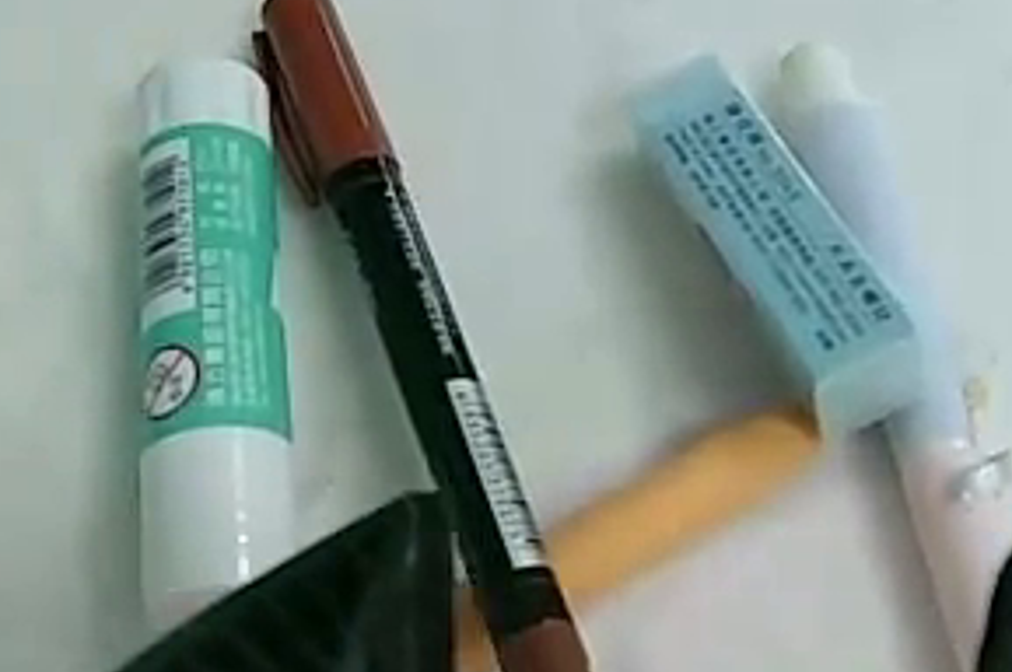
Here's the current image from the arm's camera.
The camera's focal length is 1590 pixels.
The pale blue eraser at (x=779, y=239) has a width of 15 mm.
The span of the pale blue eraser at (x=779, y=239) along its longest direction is 55 mm.
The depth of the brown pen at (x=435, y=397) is 193 mm.
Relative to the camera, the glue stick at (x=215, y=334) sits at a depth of 196 mm.
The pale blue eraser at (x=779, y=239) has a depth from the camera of 199 mm.
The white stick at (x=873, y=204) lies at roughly 211 mm from the camera.
